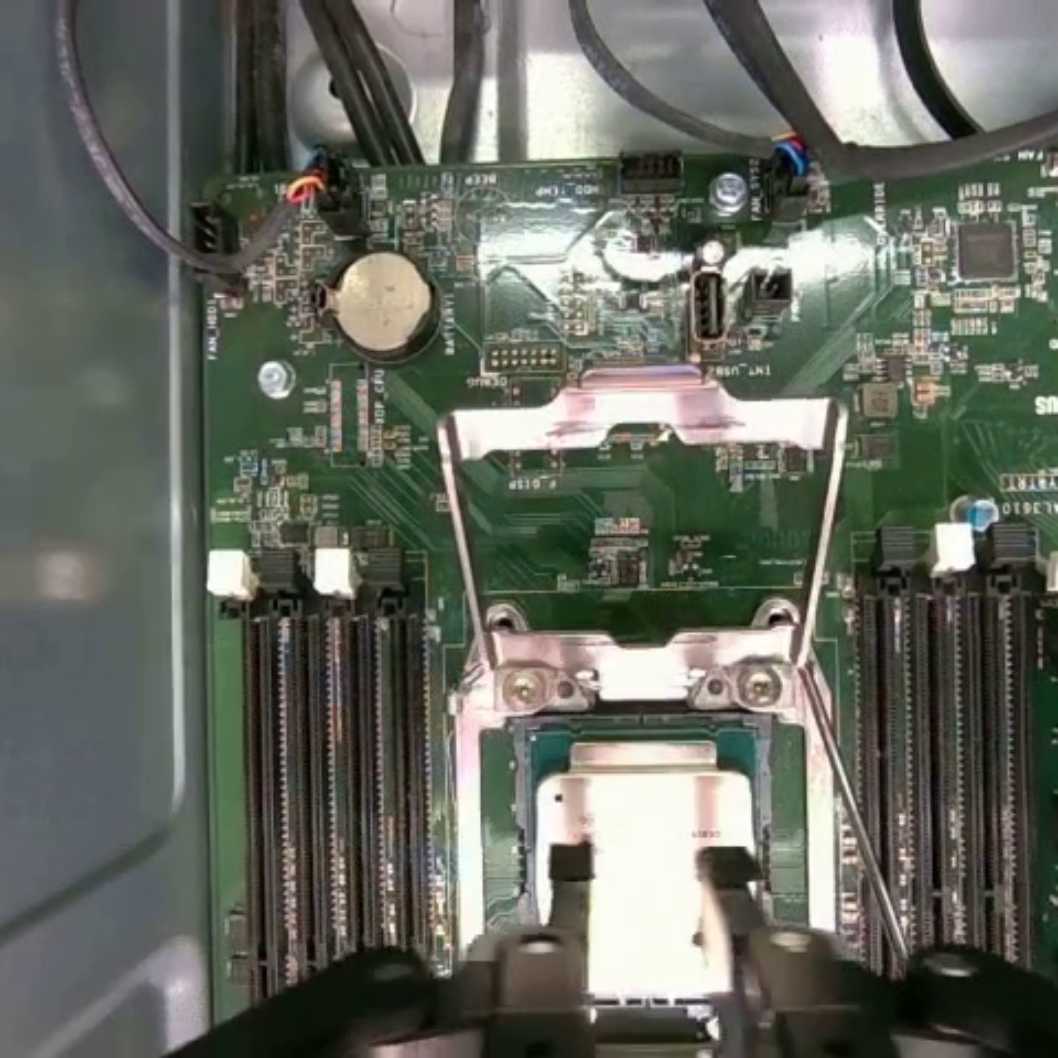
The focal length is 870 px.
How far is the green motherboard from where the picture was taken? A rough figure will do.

Approximately 18 centimetres.

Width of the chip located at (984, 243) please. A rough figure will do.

1 centimetre or so.

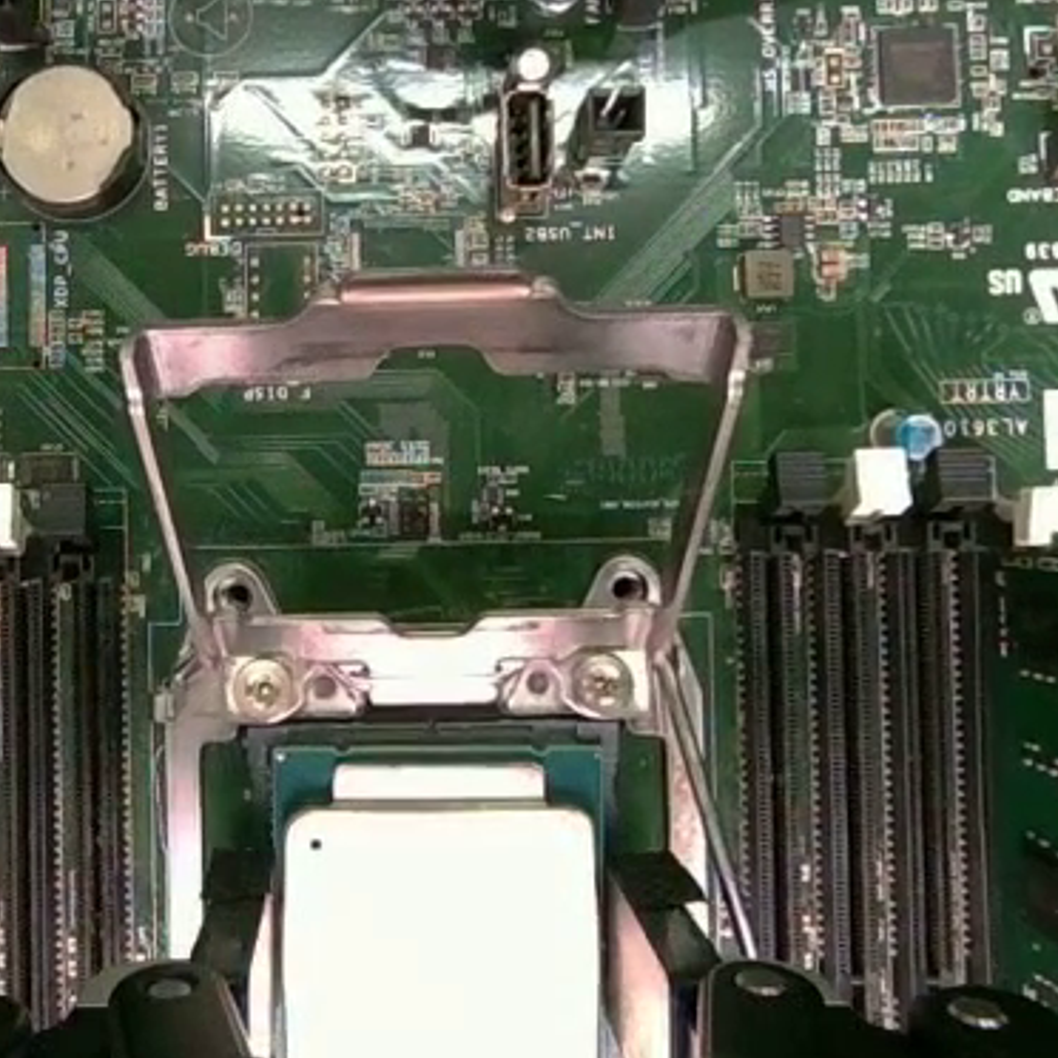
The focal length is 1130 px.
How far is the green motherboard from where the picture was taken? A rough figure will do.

Approximately 16 centimetres.

